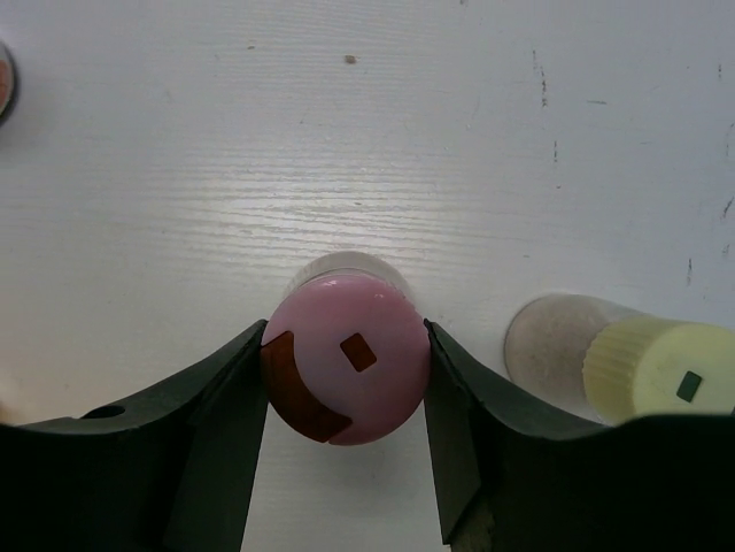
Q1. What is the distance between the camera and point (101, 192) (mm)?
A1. It's roughly 245 mm from the lens.

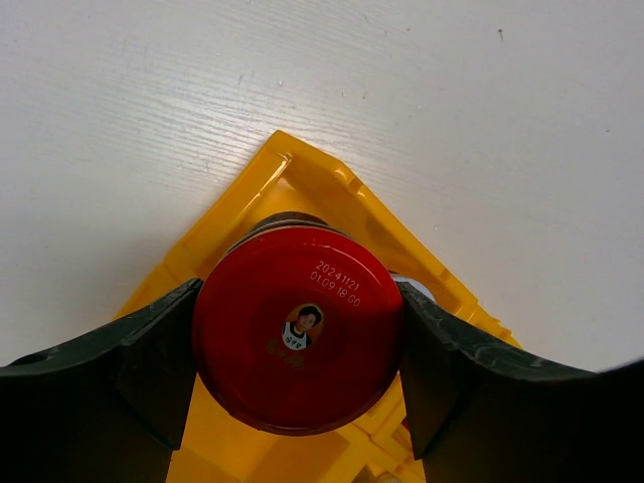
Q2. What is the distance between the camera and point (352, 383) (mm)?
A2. It's roughly 120 mm from the lens.

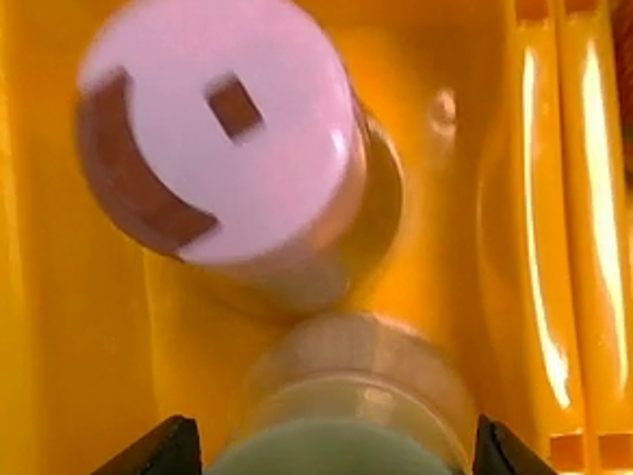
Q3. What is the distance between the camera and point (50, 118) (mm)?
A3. It's roughly 197 mm from the lens.

